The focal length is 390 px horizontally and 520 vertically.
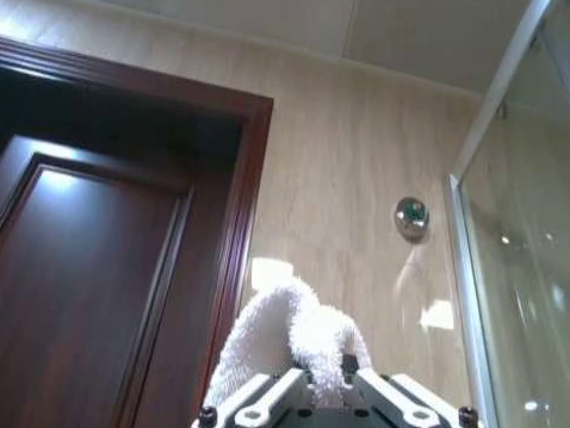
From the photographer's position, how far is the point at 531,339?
2.289ft

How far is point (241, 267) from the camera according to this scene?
2.822 ft

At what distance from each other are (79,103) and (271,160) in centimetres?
55.1

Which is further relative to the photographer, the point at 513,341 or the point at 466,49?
the point at 466,49

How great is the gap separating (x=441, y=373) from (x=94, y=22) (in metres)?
1.237

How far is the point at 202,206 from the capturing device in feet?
3.522

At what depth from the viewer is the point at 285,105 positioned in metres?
1.153

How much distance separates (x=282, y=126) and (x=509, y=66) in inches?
22.67

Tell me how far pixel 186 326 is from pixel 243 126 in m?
0.436

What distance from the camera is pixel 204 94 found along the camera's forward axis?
3.628ft

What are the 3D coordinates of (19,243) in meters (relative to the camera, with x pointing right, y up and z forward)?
(-0.641, -0.055, 0.959)

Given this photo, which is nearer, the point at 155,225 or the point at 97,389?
the point at 97,389

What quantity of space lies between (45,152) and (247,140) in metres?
0.563

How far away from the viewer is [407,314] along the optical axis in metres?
0.860

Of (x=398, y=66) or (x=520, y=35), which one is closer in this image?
(x=520, y=35)

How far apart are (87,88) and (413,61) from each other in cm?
96.2

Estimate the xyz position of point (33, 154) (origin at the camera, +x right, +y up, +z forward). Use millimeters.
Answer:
(-687, 121, 1093)

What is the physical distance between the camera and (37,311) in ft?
2.898

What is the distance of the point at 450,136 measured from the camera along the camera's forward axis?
117.0 centimetres

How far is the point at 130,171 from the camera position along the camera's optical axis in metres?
1.104

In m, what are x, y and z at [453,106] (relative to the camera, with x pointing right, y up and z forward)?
(0.549, 0.261, 1.238)
